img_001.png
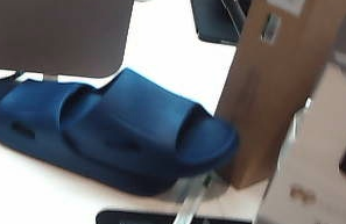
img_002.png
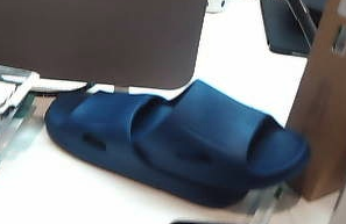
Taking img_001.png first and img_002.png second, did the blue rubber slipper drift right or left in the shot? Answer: right
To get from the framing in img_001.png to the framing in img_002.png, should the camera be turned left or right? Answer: left
